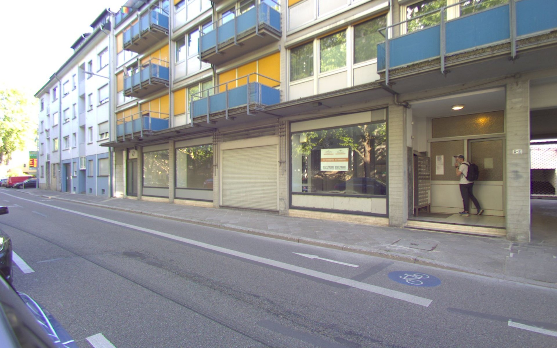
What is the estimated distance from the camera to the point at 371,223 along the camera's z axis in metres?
8.41

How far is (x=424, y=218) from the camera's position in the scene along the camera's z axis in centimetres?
801

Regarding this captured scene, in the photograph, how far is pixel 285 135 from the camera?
34.1 ft

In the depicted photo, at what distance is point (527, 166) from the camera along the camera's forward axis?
20.0ft

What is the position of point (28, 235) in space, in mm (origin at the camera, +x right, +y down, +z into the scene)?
(-6797, 1670, 8024)

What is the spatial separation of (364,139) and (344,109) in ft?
21.8

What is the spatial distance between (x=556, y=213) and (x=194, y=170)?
19.3 metres

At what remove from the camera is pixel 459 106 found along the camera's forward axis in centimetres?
794

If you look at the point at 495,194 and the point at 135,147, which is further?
the point at 135,147

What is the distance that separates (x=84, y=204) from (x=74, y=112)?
48.8 ft

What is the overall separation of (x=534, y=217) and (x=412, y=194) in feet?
8.52

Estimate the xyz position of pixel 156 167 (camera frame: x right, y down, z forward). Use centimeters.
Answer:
(-779, -34, 1919)

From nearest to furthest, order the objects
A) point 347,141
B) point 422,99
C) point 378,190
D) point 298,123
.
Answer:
point 422,99
point 298,123
point 347,141
point 378,190

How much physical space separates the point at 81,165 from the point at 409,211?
2909 centimetres

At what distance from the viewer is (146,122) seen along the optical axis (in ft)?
48.9

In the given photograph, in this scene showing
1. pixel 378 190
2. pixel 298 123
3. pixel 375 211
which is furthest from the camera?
pixel 378 190

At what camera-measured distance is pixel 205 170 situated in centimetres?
2205

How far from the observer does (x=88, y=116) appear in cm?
2525

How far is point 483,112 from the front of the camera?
340 inches

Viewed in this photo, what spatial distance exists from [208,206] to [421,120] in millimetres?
9533

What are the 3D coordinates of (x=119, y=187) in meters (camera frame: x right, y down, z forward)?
(-11.34, 1.01, 21.26)

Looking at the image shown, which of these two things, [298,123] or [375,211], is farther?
[298,123]

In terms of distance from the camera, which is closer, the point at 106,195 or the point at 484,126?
the point at 484,126
